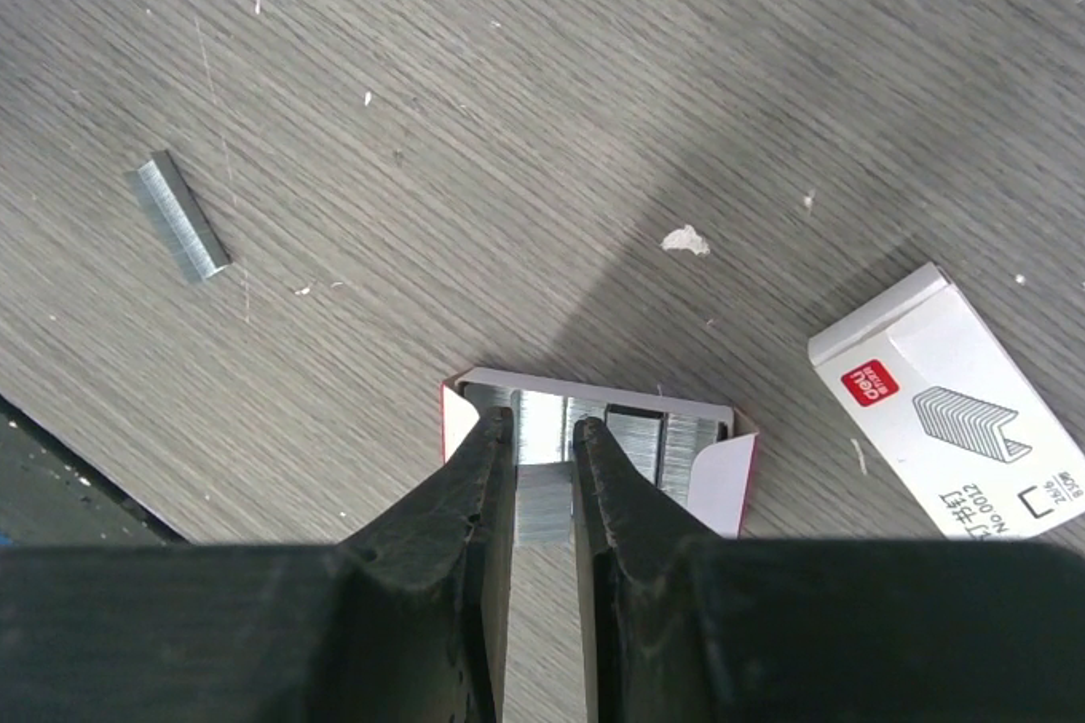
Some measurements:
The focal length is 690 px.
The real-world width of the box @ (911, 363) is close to 1.2 in.
